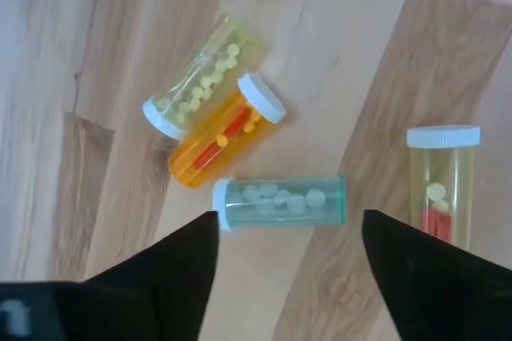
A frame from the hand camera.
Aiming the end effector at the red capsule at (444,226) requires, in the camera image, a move down.
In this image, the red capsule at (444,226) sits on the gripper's right.
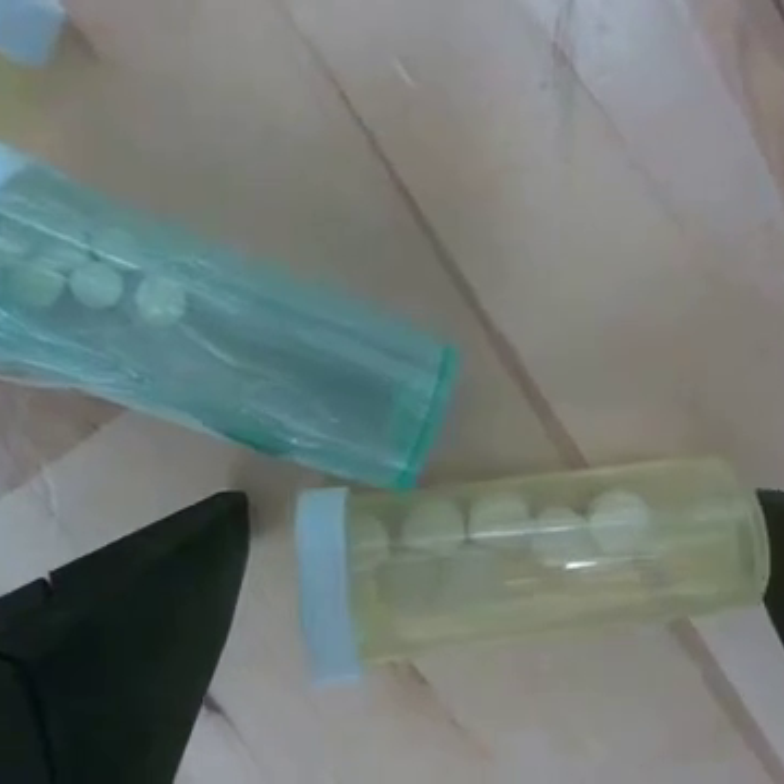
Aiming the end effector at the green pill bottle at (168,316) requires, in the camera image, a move up.
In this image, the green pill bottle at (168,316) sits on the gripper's left.
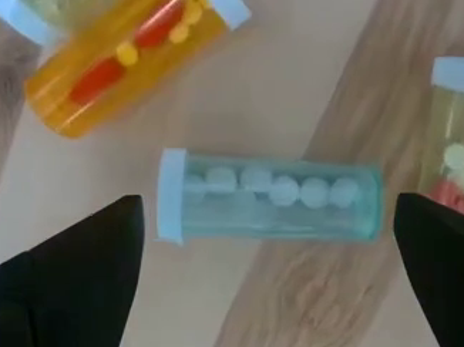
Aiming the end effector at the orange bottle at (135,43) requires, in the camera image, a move up.
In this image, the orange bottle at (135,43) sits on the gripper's left.
